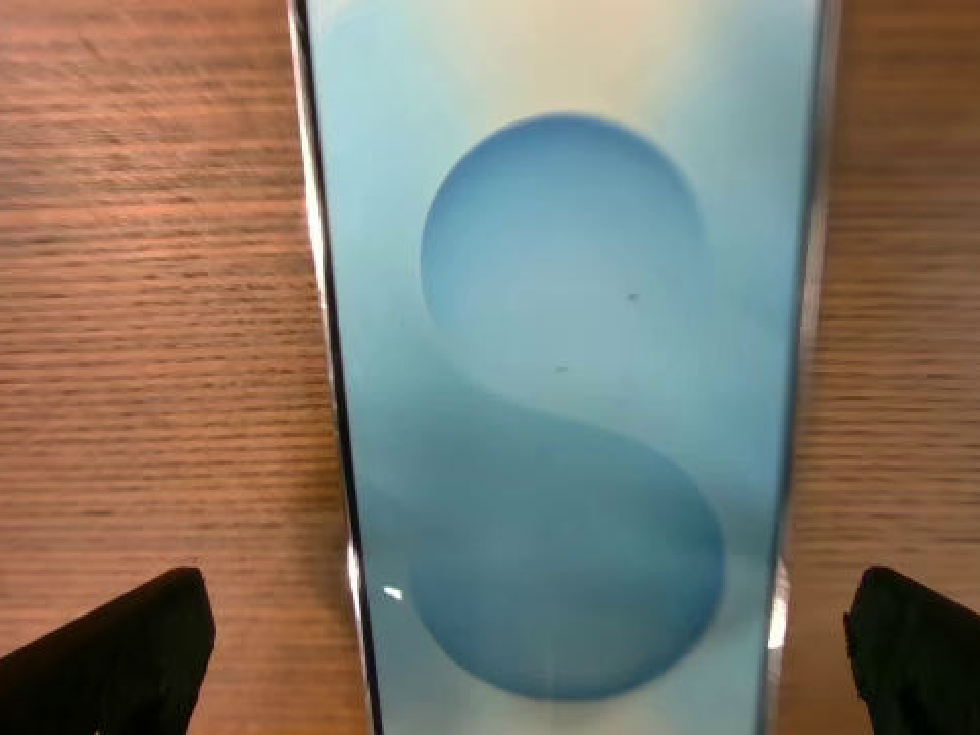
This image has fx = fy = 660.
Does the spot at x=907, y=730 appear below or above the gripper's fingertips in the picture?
below
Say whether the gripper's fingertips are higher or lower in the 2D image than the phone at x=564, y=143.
lower
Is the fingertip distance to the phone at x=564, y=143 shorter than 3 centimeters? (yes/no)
no
